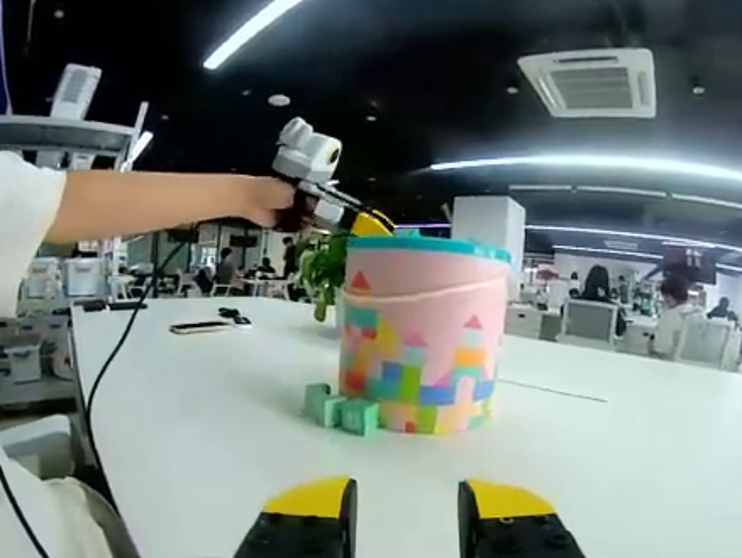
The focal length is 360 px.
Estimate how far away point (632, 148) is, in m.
2.858
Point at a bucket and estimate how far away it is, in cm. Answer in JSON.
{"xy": [424, 297], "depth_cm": 34.7}
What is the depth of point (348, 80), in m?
2.663
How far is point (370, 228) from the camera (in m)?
0.423
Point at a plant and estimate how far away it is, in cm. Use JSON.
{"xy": [322, 253], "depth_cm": 83.8}
